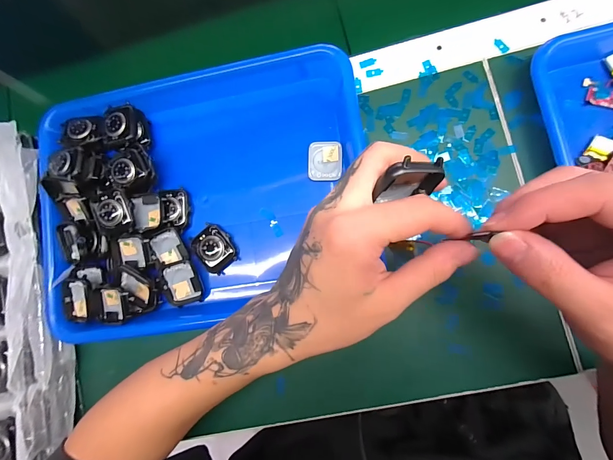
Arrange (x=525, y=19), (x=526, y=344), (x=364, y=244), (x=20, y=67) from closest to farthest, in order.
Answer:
1. (x=364, y=244)
2. (x=526, y=344)
3. (x=525, y=19)
4. (x=20, y=67)

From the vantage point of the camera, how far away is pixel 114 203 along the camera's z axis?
0.929 feet

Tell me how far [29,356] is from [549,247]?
0.413 m

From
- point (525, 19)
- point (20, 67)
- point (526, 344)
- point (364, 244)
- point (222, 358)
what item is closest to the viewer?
point (364, 244)

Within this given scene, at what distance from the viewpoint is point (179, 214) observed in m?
0.300

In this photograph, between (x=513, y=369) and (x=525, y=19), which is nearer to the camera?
(x=513, y=369)

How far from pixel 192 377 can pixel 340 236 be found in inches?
5.43

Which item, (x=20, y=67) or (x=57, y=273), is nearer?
(x=57, y=273)

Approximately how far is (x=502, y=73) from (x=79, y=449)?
18.97 inches

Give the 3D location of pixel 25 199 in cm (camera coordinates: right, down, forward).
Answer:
(-28.4, -3.1, 29.6)

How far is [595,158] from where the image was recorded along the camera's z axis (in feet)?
0.849

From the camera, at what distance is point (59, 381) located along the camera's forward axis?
0.292 metres

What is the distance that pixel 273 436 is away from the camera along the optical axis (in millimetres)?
369

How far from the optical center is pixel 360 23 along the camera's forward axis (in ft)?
1.614

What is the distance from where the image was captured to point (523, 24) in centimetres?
28.7

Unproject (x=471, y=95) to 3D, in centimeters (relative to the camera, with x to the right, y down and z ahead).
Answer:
(16.1, -13.1, 28.6)

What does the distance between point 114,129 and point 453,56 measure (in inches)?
13.66

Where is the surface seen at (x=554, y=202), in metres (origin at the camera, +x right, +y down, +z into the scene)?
(0.108, -0.012, 0.128)

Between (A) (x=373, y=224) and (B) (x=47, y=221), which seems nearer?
(A) (x=373, y=224)

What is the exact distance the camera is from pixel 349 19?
0.496m

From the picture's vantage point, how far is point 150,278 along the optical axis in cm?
29.1

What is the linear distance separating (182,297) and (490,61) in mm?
387
